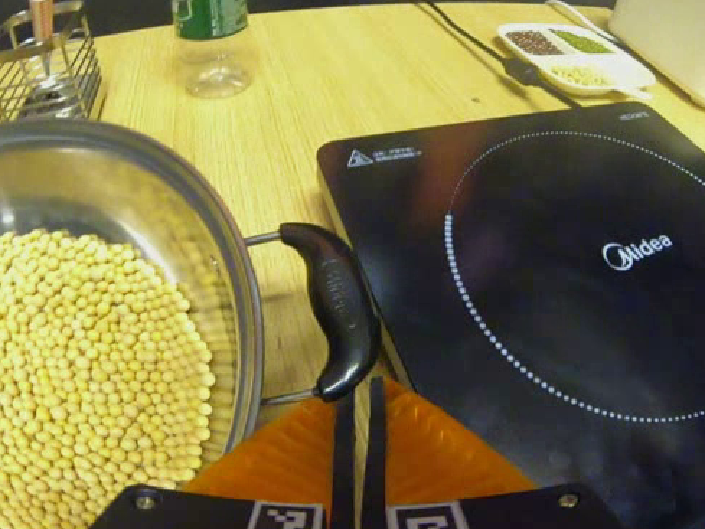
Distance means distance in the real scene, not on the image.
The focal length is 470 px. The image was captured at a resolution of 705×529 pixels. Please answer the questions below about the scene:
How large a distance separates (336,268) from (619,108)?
0.789 ft

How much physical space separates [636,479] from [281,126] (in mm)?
322

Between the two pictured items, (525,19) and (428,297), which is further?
(525,19)

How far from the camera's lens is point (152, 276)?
0.218 metres

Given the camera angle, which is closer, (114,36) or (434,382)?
(434,382)

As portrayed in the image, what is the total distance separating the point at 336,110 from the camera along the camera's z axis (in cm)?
33.6

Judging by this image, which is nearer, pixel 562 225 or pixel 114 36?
pixel 562 225

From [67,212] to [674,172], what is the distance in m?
0.352

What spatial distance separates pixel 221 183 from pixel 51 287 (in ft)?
0.431

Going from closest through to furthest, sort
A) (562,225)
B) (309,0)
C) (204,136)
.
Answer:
1. (562,225)
2. (204,136)
3. (309,0)

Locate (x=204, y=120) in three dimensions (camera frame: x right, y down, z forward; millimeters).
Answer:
(-116, -123, 327)

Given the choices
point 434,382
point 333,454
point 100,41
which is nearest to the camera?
point 333,454

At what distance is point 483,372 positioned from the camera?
150 mm

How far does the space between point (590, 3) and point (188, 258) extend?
84.7cm

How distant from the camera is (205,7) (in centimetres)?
27.4

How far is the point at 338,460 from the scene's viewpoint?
10.4 centimetres

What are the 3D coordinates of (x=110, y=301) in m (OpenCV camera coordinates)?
(-0.121, 0.027, 0.211)

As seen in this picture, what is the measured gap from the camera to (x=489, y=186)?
0.677 ft

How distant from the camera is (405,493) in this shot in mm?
87

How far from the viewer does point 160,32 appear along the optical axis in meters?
0.433

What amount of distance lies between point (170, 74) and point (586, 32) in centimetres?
48.3

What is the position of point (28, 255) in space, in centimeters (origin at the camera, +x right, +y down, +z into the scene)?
(-18.5, 0.5, 21.9)

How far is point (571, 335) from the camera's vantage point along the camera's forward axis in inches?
6.21
